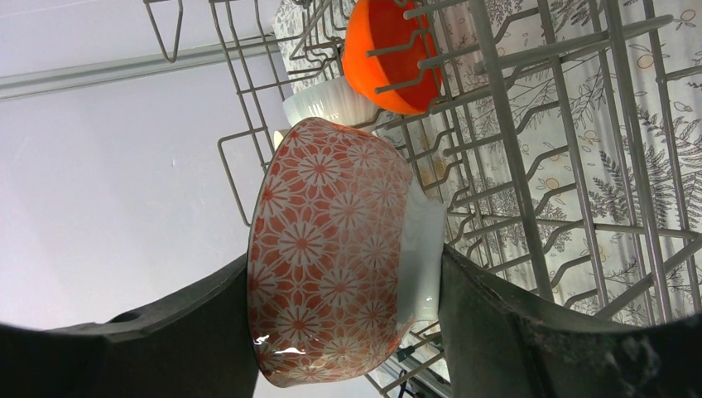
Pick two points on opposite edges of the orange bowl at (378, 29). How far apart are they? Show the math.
Real size ≈ 7.3 cm
Opposite edges: (343, 57), (430, 57)
Size in the image = 430 − 343 = 87 px
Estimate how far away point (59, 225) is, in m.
0.651
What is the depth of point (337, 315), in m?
0.109
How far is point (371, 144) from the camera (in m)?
0.130
